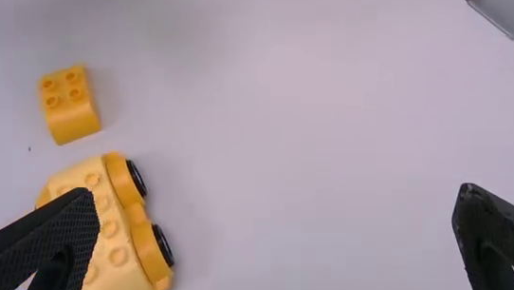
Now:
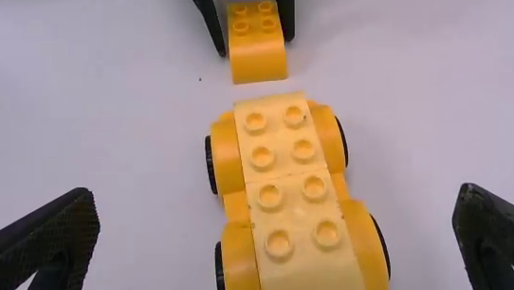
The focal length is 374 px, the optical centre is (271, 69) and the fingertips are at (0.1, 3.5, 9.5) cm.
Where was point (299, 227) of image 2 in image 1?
[100, 257]
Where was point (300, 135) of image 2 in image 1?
[96, 193]
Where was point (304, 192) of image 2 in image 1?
[104, 233]
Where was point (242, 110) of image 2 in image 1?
[54, 185]
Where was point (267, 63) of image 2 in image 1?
[80, 123]
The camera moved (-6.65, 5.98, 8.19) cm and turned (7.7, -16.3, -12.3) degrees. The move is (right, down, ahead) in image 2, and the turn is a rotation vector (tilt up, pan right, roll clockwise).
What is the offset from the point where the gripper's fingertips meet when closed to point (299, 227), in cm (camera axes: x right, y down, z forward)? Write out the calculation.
Match in image 1: (100, 257)
Lens distortion: small
Without the rotation = (100, 257) rotated by (-7.7, 16.3, 12.3) degrees = (170, 272)
Parallax in x = 170 - 299 = -129 px
Pixels from centre = 170 - 271 = -101 px
Depth = (focal length · move right - pixels from centre · move ahead) / parallax = (374 · (-6.65) - (-101) · 8.19) / (-129) = (-2487.1 - (-827.19)) / (-129) = -1659.91 / (-129) = 12.9 cm
Right of the camera = (x - centre x) · depth / focal length = (299 - 271) · 12.9 / 374 = 1.0 cm
Down from the camera = (y - centre y) · depth / focal length = (227 - 69) · 12.9 / 374 = 5.4 cm
Offset = (right, down, depth) - fingertips = (1.0, 5.4, 12.9) - (0.1, 3.5, 9.5) = (0.9, 1.9, 3.4) cm
Between the fingers? no
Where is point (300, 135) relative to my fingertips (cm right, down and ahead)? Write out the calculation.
Match in image 1: (96, 193)
Lens distortion: small
Without the rotation = (96, 193) rotated by (-7.7, 16.3, 12.3) degrees = (182, 208)
Parallax in x = 182 - 300 = -118 px
Pixels from centre = 182 - 271 = -89 px
Depth = (focal length · move right - pixels from centre · move ahead) / parallax = (374 · (-6.65) - (-89) · 8.19) / (-118) = (-2487.1 - (-728.91)) / (-118) = -1758.19 / (-118) = 14.9 cm
Right of the camera = (x - centre x) · depth / focal length = (300 - 271) · 14.9 / 374 = 1.2 cm
Down from the camera = (y - centre y) · depth / focal length = (135 - 69) · 14.9 / 374 = 2.6 cm
Offset = (right, down, depth) - fingertips = (1.2, 2.6, 14.9) - (0.1, 3.5, 9.5) = (1.1, -0.9, 5.4) cm
Between the fingers? no
